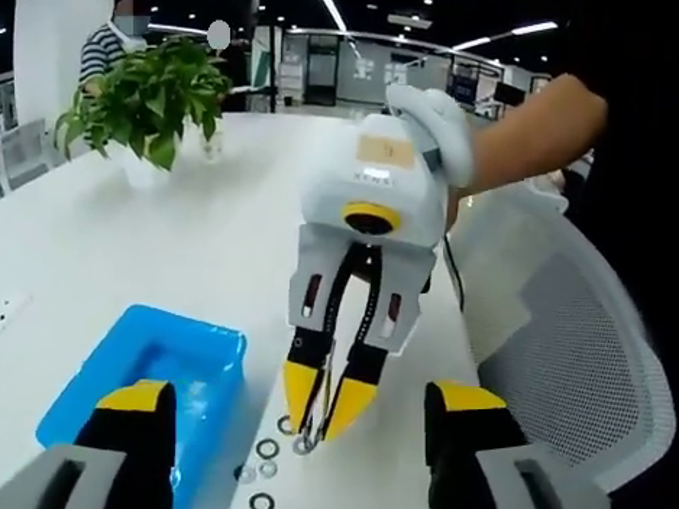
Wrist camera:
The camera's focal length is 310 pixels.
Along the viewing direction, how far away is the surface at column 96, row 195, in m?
0.531 m.
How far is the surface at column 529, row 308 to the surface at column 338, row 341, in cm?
24.0 cm.
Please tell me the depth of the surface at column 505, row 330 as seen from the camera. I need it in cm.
34.3 cm.
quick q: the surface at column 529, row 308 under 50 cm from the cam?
Yes.
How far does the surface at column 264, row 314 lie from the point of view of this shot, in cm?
32.9 cm.
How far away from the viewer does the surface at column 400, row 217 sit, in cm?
13.1 cm.
